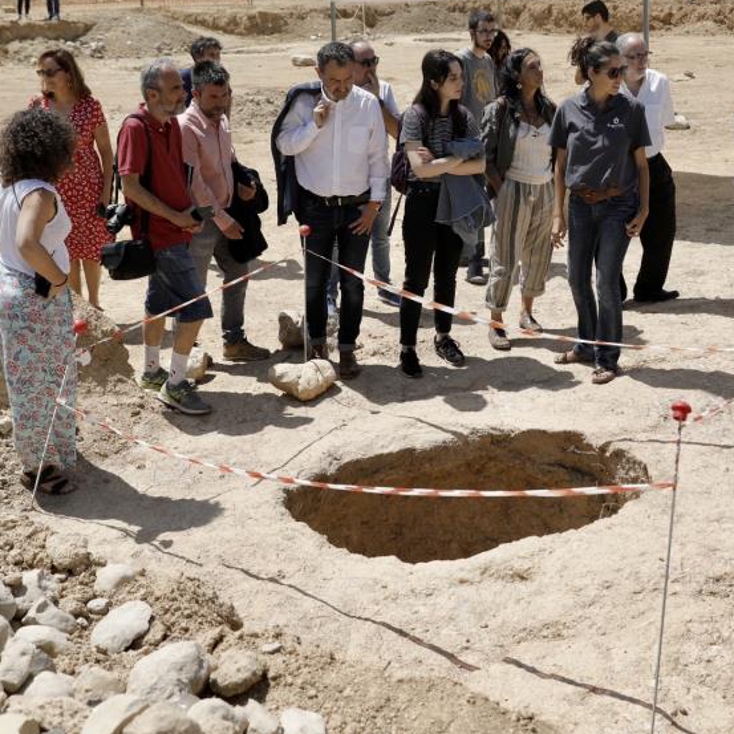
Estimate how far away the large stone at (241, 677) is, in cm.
388.5
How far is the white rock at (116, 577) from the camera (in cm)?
441.8
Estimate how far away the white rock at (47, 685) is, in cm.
363.5
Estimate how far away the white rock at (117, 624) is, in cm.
413.3
